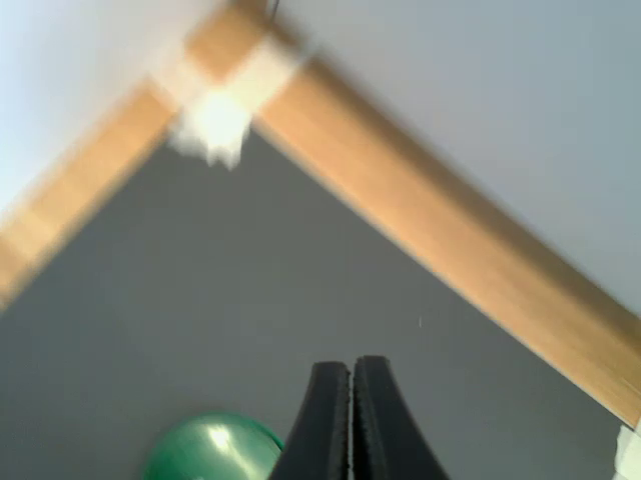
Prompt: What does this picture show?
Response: A dark gripper points over a grey surface bordered by wooden strips with whitish tape on them, with a shiny, rounded green object partly in view at the bottom.

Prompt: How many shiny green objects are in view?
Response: There is one shiny green object.

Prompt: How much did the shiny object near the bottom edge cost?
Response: The photo can't show what it cost.

Prompt: Check whether the distance from the camera to the spot at x=596, y=310 exceeds 30 inches. Return a boolean.
Response: false

